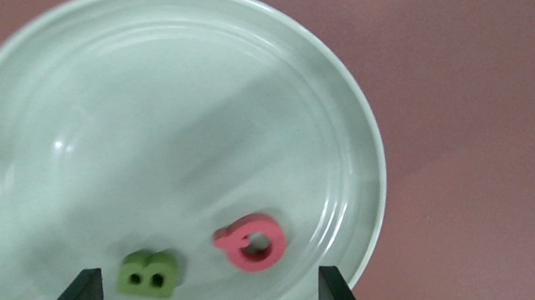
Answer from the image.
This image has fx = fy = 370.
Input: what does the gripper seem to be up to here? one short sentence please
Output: it seems to be reaching for one of the small colourful pieces on the plate, or it has just put one down.
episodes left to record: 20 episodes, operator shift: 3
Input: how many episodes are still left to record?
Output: there are 20 episodes left to record.
Input: How far left/right must the TCP travel to sit in line with the pale green plate near 165,102 (centimetres)? Round it. Number only. Positive means left.
Output: 2
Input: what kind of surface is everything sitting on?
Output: a plain, dull reddish-pink surface
Input: As seen by the hand camera, should the hand move up or down to line up on the pale green plate near 165,102?
Output: up
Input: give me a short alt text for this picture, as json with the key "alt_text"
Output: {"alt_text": "a pale round plate holding a pink ring-shaped piece and a green piece with two holes, seen from above"}
